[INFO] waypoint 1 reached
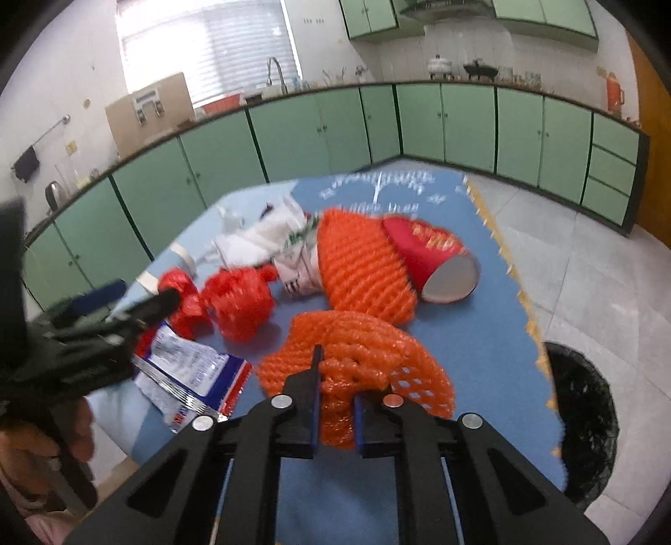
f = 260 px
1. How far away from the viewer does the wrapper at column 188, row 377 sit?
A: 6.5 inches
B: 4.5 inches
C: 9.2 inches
A: 6.5 inches
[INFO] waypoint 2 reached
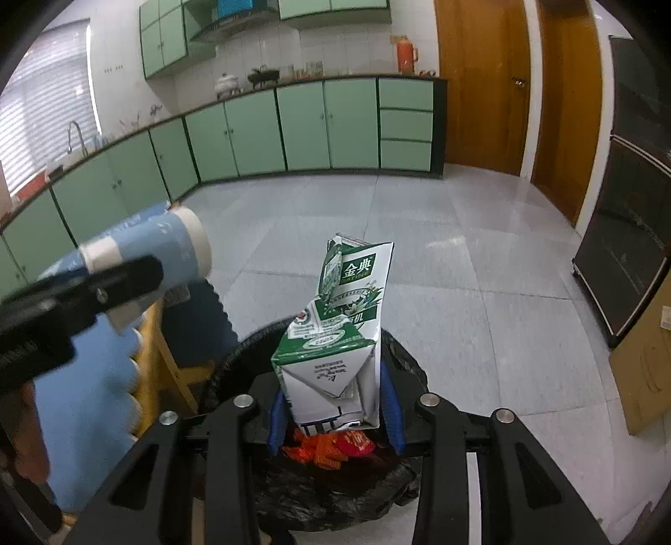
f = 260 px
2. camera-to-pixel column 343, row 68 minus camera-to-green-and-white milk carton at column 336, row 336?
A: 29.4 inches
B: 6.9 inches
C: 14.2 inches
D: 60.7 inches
D: 60.7 inches
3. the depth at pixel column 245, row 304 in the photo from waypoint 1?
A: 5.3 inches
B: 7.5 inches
B: 7.5 inches
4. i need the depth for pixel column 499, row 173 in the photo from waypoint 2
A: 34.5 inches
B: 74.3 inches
B: 74.3 inches
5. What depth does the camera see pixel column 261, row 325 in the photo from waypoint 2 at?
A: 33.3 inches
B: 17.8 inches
A: 33.3 inches
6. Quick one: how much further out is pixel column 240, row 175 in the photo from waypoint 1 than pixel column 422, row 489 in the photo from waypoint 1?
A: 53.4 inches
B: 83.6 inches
A: 53.4 inches
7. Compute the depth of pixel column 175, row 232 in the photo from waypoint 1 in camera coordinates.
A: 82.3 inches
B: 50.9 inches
B: 50.9 inches
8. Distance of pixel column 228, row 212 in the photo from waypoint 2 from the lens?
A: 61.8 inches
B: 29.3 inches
A: 61.8 inches
